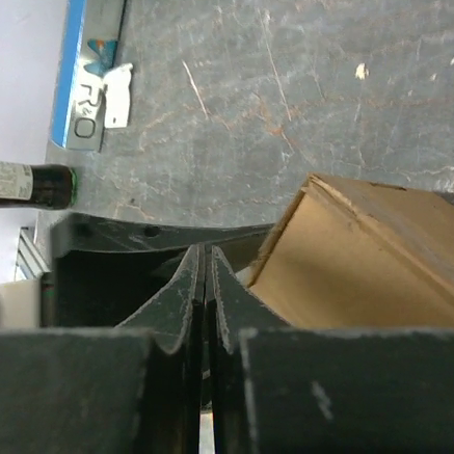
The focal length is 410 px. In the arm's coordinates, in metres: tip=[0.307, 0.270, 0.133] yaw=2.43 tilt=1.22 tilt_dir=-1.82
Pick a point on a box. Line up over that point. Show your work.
Box: pixel (95, 11)
Going straight down, the gripper lands at: (369, 252)
Offset right in the picture ≈ -0.275 m
Offset up in the picture ≈ 0.258 m
Picture right, in the arm's axes = (cos(yaw), sin(yaw)) = (cos(2.43), sin(2.43)) = (-0.757, 0.653)
Picture up, in the arm's axes = (-sin(yaw), cos(yaw)) = (-0.653, -0.757)
Move = offset right · picture right + offset up · picture up = -0.275 · (-0.757, 0.653) + 0.258 · (-0.653, -0.757) = (0.040, -0.375) m
New position = tip + move = (0.307, 0.270) + (0.040, -0.375) = (0.347, -0.105) m
Distance to move = √(0.040² + (-0.375)²) = 0.377 m
Lined up already (within 0.02 m)? 0.377 ≥ 0.02, so no
